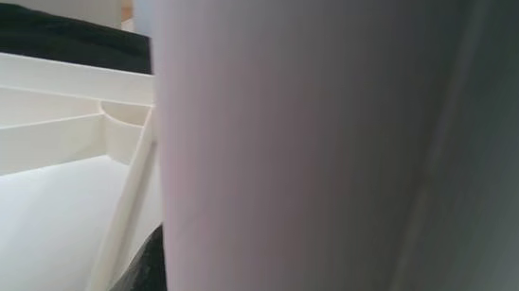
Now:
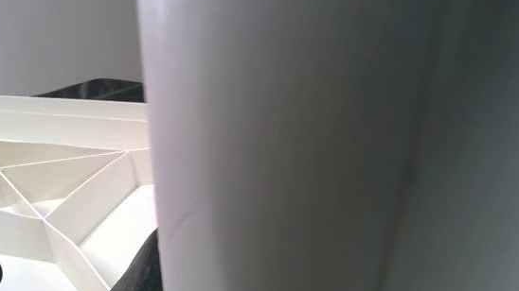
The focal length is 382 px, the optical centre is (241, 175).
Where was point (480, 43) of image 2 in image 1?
out of view
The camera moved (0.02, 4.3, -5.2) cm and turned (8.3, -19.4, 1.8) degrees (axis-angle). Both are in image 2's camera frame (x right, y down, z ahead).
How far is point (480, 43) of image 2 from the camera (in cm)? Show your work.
Same point in image 1: out of view, so can't triangulate
Estimated depth ≈ 4.4 cm
